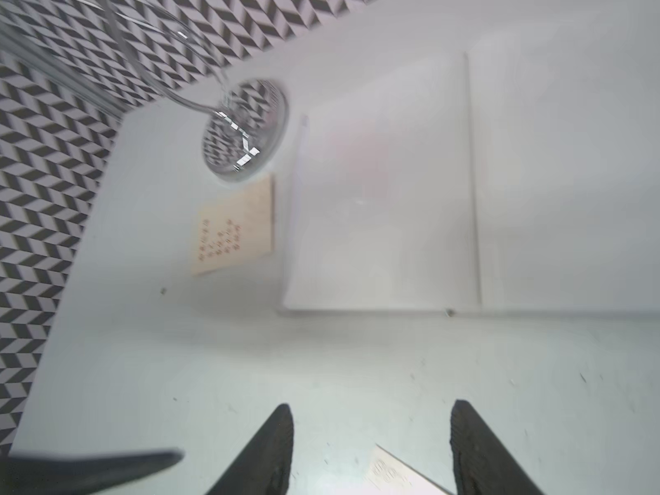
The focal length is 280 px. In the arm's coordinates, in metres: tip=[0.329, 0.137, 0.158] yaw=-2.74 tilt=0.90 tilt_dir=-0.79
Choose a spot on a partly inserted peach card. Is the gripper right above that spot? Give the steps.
Partly inserted peach card: at (235, 222)
Spot straight below the gripper: (429, 386)
Offset right in the image ≈ -0.236 m
Offset up in the image ≈ 0.178 m
Image right, in the arm's axes = (cos(yaw), sin(yaw)) = (cos(-2.74), sin(-2.74)) = (-0.920, -0.391)
Image up, in the arm's axes = (-sin(yaw), cos(yaw)) = (0.391, -0.920)
Move = offset right × image right + offset up × image up = -0.236 × (-0.920, -0.391) + 0.178 × (0.391, -0.920) = (0.287, -0.071) m
Goal = tip + move = (0.329, 0.137) + (0.287, -0.071) = (0.616, 0.066) m
Distance to move = √(0.287² + (-0.071)²) = 0.296 m
Lined up (within 0.02 m)? 0.296 ≥ 0.02, so no
